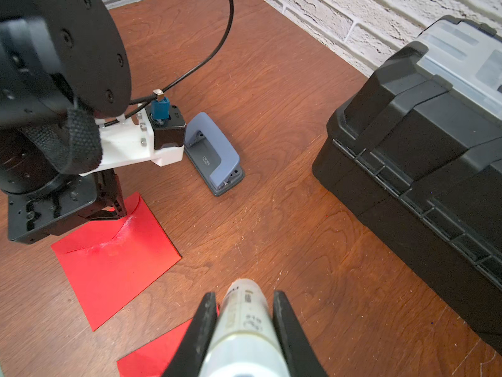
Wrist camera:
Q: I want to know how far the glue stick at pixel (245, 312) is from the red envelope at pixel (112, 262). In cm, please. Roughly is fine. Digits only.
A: 25
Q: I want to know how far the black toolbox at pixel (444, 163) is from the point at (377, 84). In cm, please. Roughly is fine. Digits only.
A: 9
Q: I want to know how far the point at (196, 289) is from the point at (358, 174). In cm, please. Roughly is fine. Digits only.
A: 24
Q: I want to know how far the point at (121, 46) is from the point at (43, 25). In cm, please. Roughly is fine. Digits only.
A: 5
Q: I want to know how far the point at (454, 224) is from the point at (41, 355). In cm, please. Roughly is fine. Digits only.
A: 43
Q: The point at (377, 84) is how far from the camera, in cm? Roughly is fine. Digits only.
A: 20
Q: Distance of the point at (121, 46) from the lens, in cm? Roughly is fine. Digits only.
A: 12
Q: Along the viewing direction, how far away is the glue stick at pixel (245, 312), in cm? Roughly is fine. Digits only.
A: 7
